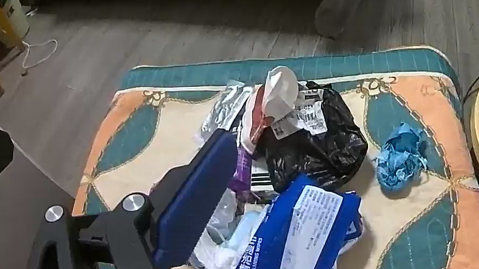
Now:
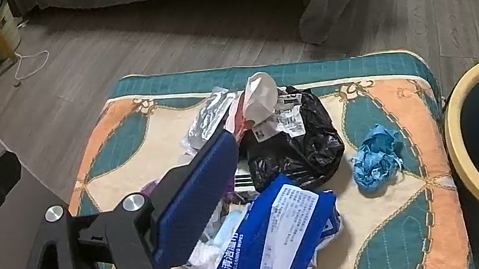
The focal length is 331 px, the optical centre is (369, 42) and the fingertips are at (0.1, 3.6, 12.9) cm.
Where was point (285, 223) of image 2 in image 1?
[307, 226]
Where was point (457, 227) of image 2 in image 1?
out of view
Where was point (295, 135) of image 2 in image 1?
[316, 133]
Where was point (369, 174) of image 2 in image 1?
[394, 174]
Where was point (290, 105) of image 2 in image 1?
[310, 101]
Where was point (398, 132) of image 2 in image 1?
[423, 130]
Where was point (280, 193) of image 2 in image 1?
[302, 194]
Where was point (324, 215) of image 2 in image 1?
[348, 218]
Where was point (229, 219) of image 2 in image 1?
[244, 220]
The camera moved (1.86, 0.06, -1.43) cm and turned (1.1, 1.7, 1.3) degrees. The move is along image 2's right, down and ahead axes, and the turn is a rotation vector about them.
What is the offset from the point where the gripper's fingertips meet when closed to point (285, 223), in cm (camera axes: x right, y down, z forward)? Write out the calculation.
In image 1: (307, 226)
Lens distortion: too large to triangulate
Depth by eye ~ 24.3 cm
Right of the camera ~ -7.2 cm
Down from the camera ~ 15.4 cm
From the fingertips = (right, down, depth) - fingertips = (-7.2, 15.4, 24.3) - (0.1, 3.6, 12.9) = (-7.3, 11.8, 11.4) cm
If I closed now, would that point be between the fingertips? no
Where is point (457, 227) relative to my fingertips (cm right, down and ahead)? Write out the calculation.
In image 1: out of view, so can't triangulate
Depth by eye ~ 29.0 cm
Right of the camera ~ 8.9 cm
Down from the camera ~ 18.9 cm
From the fingertips = (right, down, depth) - fingertips = (8.9, 18.9, 29.0) - (0.1, 3.6, 12.9) = (8.8, 15.3, 16.1) cm
If I closed now, would that point be between the fingertips? no
